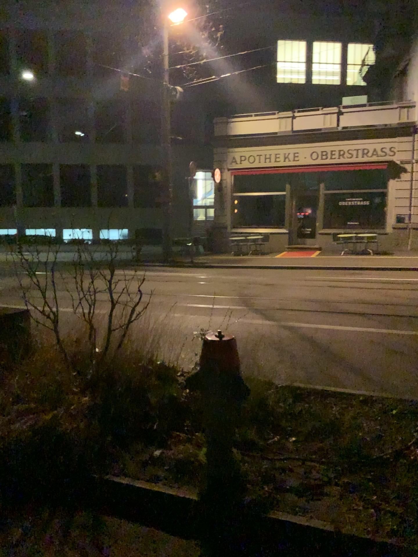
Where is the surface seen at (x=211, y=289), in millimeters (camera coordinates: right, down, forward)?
(24, 132, 3592)

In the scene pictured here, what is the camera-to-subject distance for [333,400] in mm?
3248

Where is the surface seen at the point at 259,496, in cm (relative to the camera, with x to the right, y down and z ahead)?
(25, 112, 232)

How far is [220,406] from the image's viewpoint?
7.86 ft

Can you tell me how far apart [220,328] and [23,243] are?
60.9 inches

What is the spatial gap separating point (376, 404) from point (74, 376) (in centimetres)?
216

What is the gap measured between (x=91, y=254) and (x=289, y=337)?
1.62 metres

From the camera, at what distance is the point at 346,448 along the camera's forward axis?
269cm

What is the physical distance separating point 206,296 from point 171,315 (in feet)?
1.06

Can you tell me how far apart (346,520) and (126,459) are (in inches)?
49.1

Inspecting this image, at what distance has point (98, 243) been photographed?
3400 millimetres

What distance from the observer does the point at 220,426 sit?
2443 millimetres

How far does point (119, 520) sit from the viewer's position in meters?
2.33

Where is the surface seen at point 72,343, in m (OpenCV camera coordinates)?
(-1.11, 0.58, 3.80)

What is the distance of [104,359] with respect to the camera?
354 cm

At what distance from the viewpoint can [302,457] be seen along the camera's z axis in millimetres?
2631

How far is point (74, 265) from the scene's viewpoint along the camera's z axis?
356 centimetres
